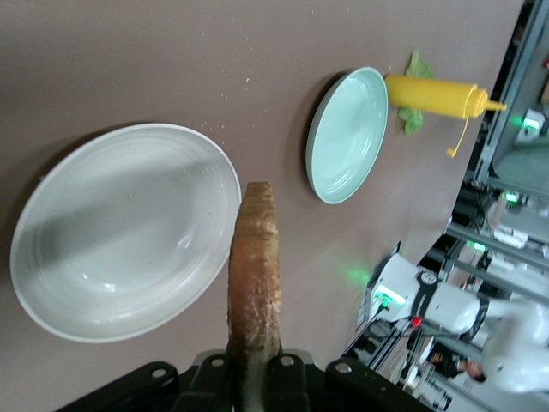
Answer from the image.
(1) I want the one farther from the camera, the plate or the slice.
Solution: the plate
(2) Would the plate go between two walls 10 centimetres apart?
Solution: nope
